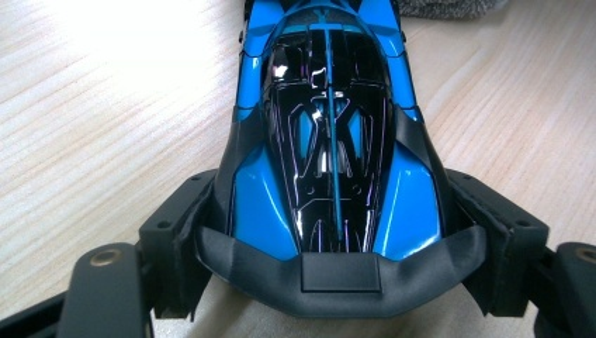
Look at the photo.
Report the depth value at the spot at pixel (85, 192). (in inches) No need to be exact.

4 in

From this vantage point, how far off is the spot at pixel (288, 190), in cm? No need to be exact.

7 cm

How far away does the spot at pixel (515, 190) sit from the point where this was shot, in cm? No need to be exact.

11 cm

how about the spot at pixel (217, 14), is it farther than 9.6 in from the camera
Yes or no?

No

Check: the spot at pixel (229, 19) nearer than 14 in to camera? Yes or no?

Yes

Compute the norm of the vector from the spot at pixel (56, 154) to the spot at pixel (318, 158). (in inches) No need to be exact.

4 in

